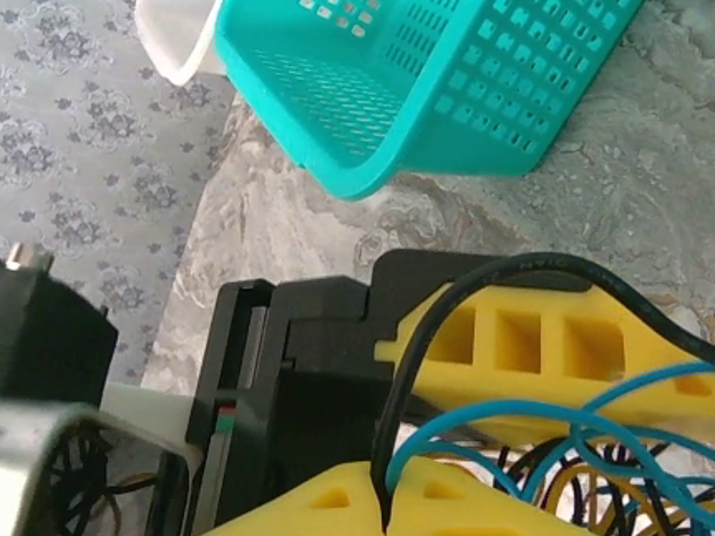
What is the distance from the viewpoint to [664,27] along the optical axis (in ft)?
0.903

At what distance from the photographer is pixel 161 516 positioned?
12.4 centimetres

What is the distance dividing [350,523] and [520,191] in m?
0.270

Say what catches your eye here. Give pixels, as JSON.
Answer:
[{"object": "cables", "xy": [649, 465]}]

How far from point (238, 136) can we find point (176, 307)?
0.181m

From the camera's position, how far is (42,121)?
62.9cm

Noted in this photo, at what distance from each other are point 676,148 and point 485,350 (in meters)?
0.194

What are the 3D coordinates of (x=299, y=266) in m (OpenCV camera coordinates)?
(-0.042, -0.001, 0.480)

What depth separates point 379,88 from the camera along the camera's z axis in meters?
0.406

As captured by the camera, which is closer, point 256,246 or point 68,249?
point 256,246

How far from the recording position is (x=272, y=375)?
0.121m

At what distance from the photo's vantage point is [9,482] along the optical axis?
6.2 centimetres

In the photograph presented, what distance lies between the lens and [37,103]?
622mm

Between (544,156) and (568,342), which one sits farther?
(544,156)

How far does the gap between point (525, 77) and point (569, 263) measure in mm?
177

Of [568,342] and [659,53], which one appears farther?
[659,53]

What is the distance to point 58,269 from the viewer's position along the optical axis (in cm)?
66.8

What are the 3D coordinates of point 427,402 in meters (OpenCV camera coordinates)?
(0.013, 0.025, 0.119)
